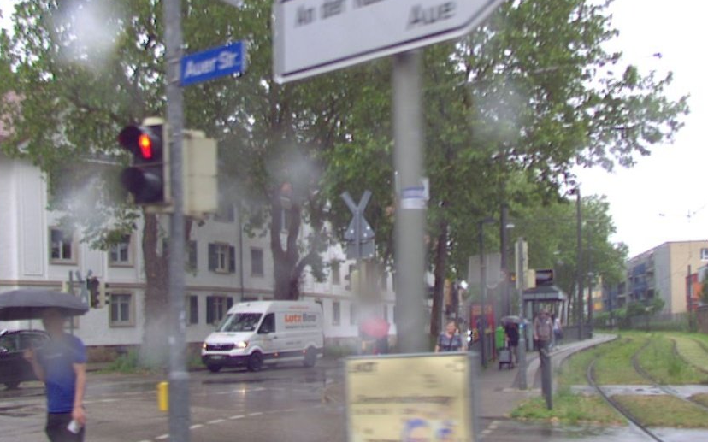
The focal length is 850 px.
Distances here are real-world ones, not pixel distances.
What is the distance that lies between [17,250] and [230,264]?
1380 cm

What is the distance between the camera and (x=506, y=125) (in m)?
4.00

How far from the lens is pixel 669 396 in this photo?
17.0 m

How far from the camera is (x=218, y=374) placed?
29.9m

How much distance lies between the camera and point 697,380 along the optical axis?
70.5ft

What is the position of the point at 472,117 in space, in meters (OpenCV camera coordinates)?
(0.54, -0.46, 4.09)

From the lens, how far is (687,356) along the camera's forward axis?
22.6 meters

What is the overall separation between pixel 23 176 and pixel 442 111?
127ft

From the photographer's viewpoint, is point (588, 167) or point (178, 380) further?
point (588, 167)

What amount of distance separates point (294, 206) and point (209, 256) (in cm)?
4420

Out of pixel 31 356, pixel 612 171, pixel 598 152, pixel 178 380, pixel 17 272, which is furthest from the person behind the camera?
pixel 17 272

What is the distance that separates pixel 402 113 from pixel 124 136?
2.35 meters

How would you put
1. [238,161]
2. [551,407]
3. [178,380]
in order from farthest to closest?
1. [238,161]
2. [551,407]
3. [178,380]

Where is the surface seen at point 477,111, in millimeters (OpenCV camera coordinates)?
(564, -483, 4080)

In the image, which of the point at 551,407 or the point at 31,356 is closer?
the point at 31,356

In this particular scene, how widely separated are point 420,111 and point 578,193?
23.2m

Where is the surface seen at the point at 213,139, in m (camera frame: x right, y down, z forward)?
(-1.04, -0.57, 6.30)

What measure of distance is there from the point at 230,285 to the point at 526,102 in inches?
1835

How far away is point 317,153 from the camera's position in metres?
4.52

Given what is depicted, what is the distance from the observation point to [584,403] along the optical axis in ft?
51.6

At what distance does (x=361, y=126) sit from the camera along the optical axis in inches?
174

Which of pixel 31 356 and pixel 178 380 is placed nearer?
pixel 178 380

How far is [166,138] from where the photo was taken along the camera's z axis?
5.76m
